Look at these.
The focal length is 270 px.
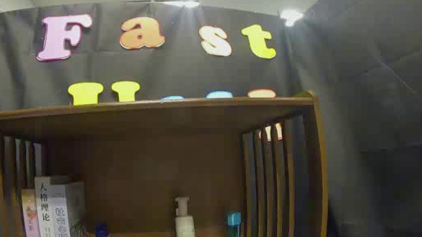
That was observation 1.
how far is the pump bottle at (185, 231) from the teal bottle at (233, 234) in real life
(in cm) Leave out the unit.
11.3
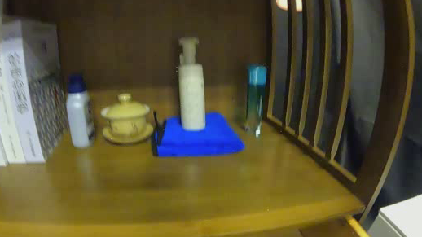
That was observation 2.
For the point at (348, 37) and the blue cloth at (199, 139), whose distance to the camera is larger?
blue cloth at (199, 139)
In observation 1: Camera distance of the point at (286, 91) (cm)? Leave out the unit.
145.2
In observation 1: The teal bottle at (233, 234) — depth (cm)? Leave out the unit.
56.9
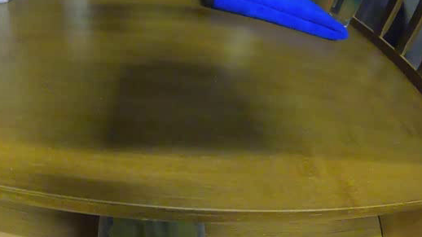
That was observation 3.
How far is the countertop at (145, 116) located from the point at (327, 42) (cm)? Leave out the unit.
20.4
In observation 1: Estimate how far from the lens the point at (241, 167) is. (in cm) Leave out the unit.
70.7
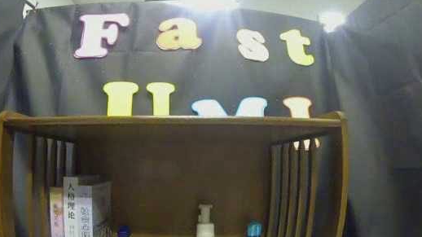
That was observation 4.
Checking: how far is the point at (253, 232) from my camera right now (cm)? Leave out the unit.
56.5
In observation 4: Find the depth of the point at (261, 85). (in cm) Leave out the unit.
132.2
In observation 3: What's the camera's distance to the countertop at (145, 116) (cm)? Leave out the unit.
10.1
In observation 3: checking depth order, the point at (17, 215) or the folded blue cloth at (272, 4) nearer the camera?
point at (17, 215)
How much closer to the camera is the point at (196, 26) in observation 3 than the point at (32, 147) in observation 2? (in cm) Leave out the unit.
15.8
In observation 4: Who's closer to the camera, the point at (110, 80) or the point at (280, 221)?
point at (280, 221)
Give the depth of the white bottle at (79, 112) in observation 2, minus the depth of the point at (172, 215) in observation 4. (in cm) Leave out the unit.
-27.0
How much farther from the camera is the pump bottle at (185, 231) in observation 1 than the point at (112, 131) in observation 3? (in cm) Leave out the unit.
46.1
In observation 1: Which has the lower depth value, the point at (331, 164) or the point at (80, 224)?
point at (80, 224)
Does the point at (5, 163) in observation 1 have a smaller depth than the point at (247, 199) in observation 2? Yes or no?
No
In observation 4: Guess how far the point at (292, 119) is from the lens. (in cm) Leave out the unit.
38.4
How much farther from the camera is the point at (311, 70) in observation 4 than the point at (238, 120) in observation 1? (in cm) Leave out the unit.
94.3
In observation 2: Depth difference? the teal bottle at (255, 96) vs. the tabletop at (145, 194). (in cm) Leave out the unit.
18.1
